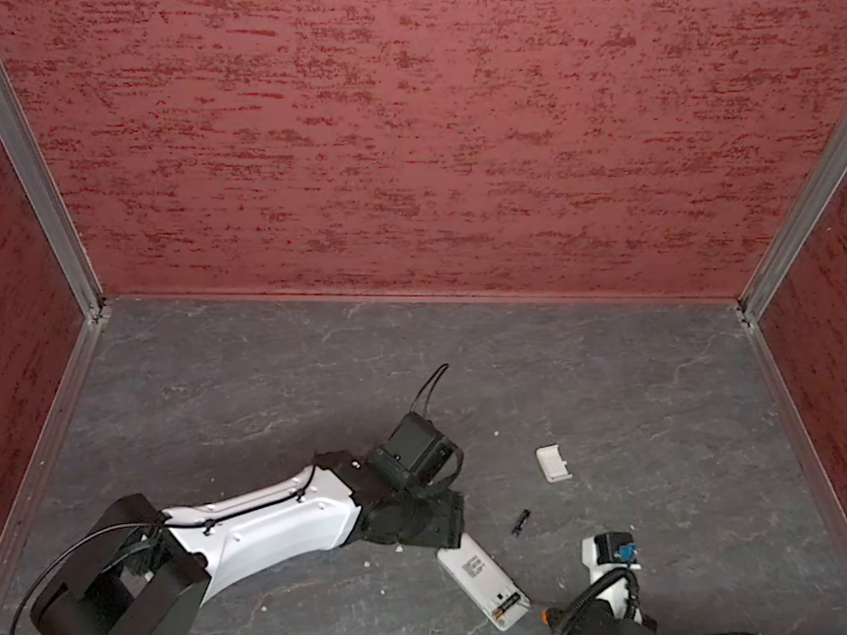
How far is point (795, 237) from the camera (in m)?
1.15
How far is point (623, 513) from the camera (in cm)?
98.0
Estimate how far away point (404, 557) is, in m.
0.93
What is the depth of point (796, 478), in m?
1.02
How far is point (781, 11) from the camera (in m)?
0.89
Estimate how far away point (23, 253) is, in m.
1.06
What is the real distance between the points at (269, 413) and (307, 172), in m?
0.38
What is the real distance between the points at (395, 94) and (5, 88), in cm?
53.8
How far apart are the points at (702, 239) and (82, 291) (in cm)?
108.1
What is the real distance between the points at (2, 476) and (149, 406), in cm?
22.4
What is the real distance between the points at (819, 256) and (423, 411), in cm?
67.6
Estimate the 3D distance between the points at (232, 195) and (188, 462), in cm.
42.4
